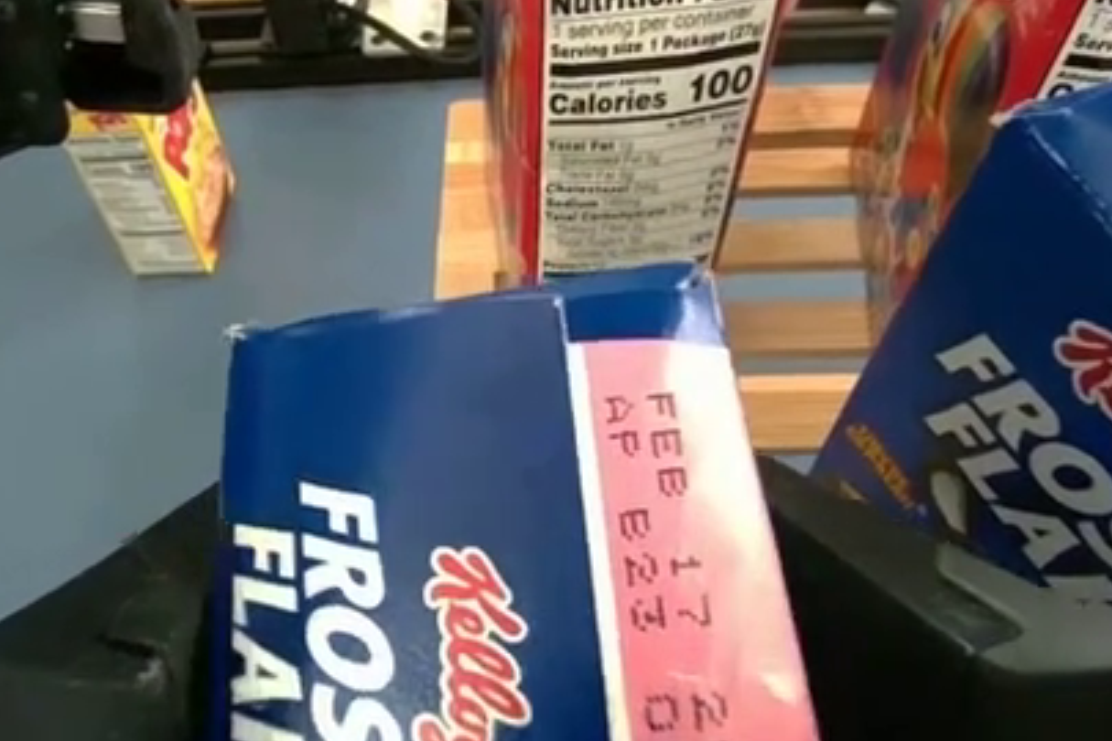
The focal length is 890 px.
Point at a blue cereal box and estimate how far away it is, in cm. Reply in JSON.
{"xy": [509, 646], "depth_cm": 5.8}
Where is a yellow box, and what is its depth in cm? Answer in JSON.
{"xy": [149, 157], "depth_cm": 40.8}
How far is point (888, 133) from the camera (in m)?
0.21
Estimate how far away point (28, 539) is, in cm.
39.4
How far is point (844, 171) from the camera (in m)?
0.25
